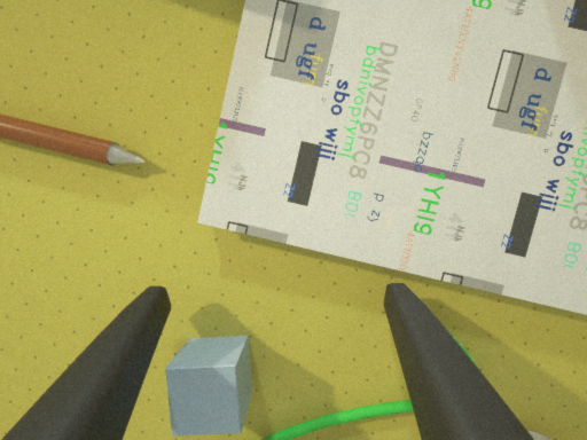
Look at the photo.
Robot, is the surface at (328, 183) under 10 centimetres from your finger tips? Return a boolean.
Answer: true
how much further forward from the gripper tips to the book at (413, 139)
Answer: 3.3 centimetres
Still short of the surface at (441, 14) after the jaws advance 3 centimetres straight ahead? Return a boolean.
Answer: true
How far forward along the approach axis does the marker at (64, 141) sit relative to the gripper's fingertips?
Answer: 3.8 centimetres
Is the cube at (210, 386) within a radius of 10 centimetres around the gripper fingertips? Return a boolean.
Answer: true
Does the ray from the fingers go within 4.2 centimetres of the book at (413, 139)? Return a boolean.
Answer: false
